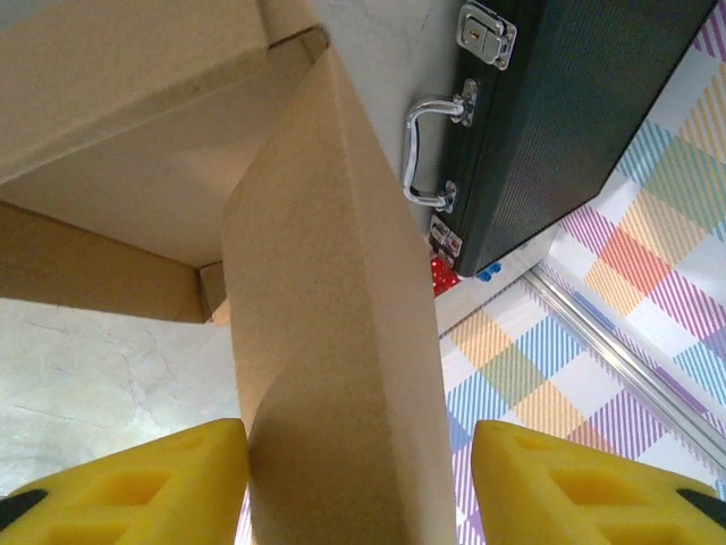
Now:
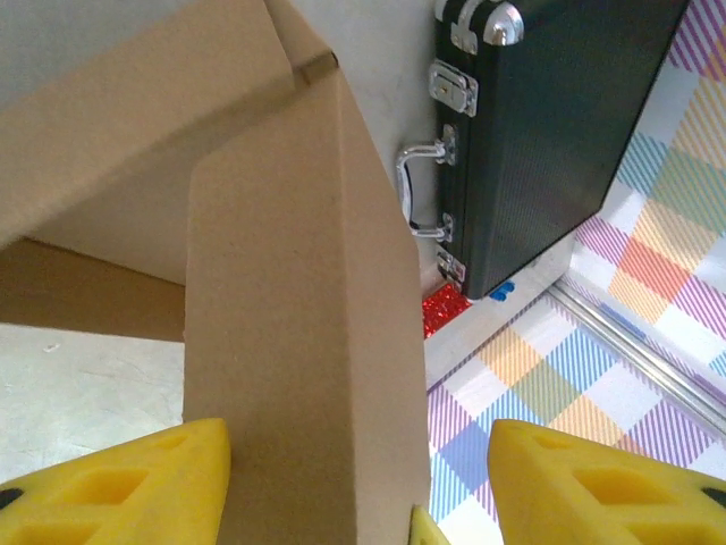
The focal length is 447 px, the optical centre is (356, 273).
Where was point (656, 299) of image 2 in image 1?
[632, 291]
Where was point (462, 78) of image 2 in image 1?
[499, 23]
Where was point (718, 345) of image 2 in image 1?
[686, 341]
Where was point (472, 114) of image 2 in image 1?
[503, 67]
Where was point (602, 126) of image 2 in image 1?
[623, 103]
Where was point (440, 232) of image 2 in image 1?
[441, 201]
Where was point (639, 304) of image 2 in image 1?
[613, 296]
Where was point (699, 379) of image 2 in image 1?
[660, 372]
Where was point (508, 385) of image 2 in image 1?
[477, 367]
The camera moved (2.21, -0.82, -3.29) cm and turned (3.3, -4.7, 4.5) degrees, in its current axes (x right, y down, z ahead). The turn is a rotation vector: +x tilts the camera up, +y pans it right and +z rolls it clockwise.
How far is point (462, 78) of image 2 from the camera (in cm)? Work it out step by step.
In image 1: (499, 23)
Lens distortion: small
Corrected for the turn = (499, 23) rotated by (-3.3, 4.7, -4.5) degrees = (516, 38)
Disparity in x = 516 - 462 = 54 px
Pixels from centre = 516 - 356 = 160 px
Depth = (focal length * move right - pixels from centre * move ahead) / disparity = (447 * 2.21 - 160 * (-3.29)) / 54 = (987.87 - (-526.4)) / 54 = 1514.27 / 54 = 28.0 cm
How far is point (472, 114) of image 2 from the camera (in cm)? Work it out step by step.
In image 1: (503, 67)
Lens distortion: small
Corrected for the turn = (503, 67) rotated by (-3.3, 4.7, -4.5) degrees = (525, 80)
Disparity in x = 525 - 472 = 53 px
Pixels from centre = 525 - 356 = 169 px
Depth = (focal length * move right - pixels from centre * move ahead) / disparity = (447 * 2.21 - 169 * (-3.29)) / 53 = (987.87 - (-556.01)) / 53 = 1543.88 / 53 = 29.1 cm
